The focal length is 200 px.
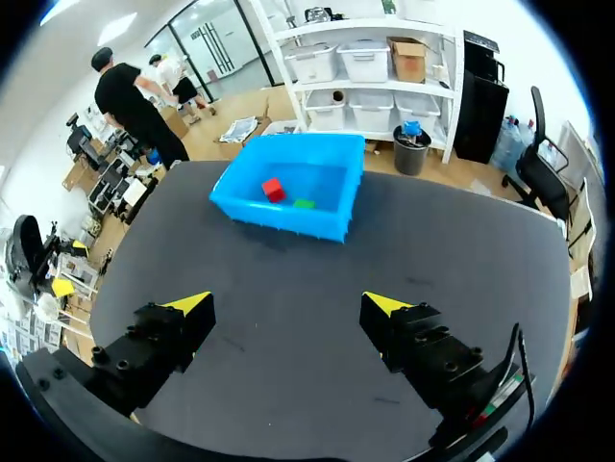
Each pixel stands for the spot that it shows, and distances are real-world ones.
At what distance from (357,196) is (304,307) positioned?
0.626 feet

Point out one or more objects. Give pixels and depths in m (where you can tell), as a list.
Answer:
- blue plastic box [280,217]: 0.284 m
- red cube [274,189]: 0.337 m
- green cube [305,202]

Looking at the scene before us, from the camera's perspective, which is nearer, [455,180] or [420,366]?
[420,366]

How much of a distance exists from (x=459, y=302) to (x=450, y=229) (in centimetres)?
11.0

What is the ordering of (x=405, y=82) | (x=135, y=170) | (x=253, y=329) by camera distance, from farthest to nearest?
1. (x=135, y=170)
2. (x=405, y=82)
3. (x=253, y=329)

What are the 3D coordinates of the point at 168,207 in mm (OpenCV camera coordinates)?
(-342, -46, 470)

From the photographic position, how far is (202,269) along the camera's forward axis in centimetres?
33.0

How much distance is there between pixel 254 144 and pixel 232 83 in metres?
3.86

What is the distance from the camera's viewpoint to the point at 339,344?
0.21 m

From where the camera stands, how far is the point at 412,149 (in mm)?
1008

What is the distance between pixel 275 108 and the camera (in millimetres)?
2263

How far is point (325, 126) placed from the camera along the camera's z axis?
141.9cm

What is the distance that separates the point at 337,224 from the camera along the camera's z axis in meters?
0.24

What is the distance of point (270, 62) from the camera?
8.473ft

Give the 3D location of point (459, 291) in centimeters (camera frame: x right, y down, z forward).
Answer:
(21.4, 8.7, 19.1)

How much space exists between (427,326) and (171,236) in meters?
0.48

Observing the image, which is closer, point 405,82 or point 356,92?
point 405,82

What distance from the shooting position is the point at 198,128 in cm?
278.2
